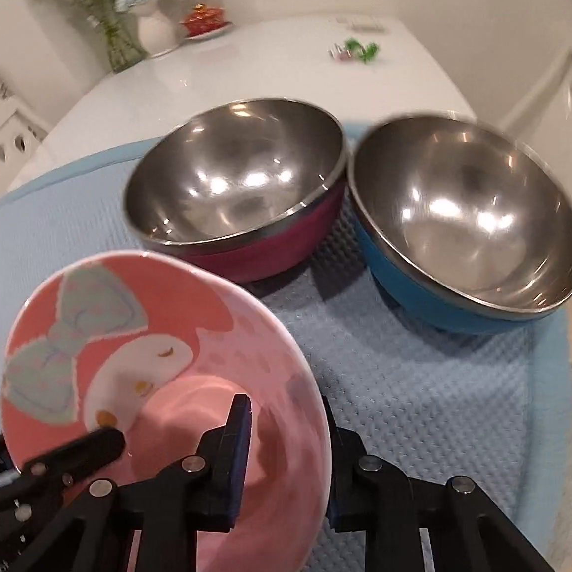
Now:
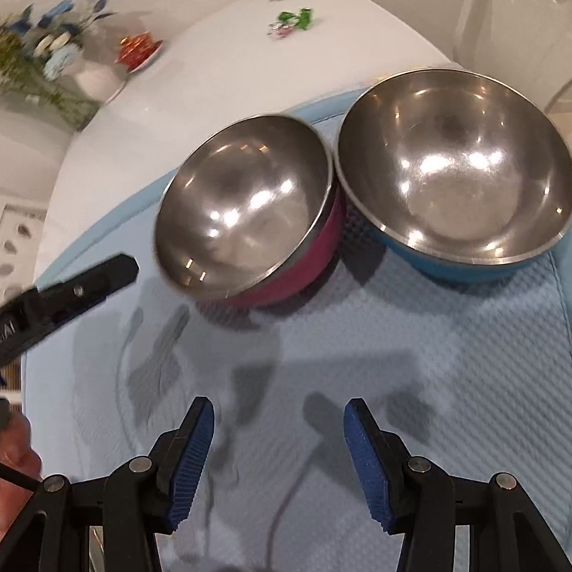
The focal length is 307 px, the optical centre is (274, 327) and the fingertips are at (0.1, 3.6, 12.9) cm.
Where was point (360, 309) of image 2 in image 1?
[313, 325]
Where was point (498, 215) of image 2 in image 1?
[490, 275]
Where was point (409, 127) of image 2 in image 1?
[432, 163]
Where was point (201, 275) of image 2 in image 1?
[159, 223]
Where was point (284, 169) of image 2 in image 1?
[291, 160]
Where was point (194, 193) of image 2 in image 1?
[194, 146]
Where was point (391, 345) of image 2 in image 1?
[335, 370]
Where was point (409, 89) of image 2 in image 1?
[446, 130]
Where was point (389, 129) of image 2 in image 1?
[412, 157]
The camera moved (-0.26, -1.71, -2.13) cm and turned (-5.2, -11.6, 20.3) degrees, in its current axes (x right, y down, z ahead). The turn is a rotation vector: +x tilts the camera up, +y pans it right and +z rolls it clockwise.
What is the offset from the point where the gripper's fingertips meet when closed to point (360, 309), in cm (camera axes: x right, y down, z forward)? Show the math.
Same point in image 1: (313, 325)
Lens distortion: small
Corrected for the turn = (313, 325) rotated by (5.2, 11.6, -20.3) degrees = (370, 271)
Parallax in y = 271 - 309 = -38 px
Pixels from centre = 271 - 327 = -56 px
Depth = (focal length * move down - pixels from centre * move ahead) / parallax = (307 * (-1.71) - (-56) * (-2.13)) / (-38) = (-524.97 - 119.28) / (-38) = -644.25 / (-38) = 17.0 cm
Right of the camera ~ 4.9 cm
Down from the camera ~ -1.0 cm
From the fingertips = (right, down, depth) - fingertips = (4.9, -1.0, 17.0) - (0.1, 3.6, 12.9) = (4.8, -4.6, 4.1) cm
Between the fingers? no
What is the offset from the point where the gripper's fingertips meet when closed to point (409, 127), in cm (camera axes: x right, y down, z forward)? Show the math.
Same point in image 1: (432, 163)
Lens distortion: large, but it mostly cancels out here
Corrected for the turn = (432, 163) rotated by (5.2, 11.6, -20.3) degrees = (444, 36)
Parallax in y = 36 - 127 = -91 px
Pixels from centre = 36 - 327 = -291 px
Depth = (focal length * move down - pixels from centre * move ahead) / parallax = (307 * (-1.71) - (-291) * (-2.13)) / (-91) = (-524.97 - 619.83) / (-91) = -1144.8 / (-91) = 12.6 cm
Right of the camera ~ 7.2 cm
Down from the camera ~ -10.7 cm
From the fingertips = (right, down, depth) - fingertips = (7.2, -10.7, 12.6) - (0.1, 3.6, 12.9) = (7.1, -14.3, -0.3) cm
Between the fingers? no
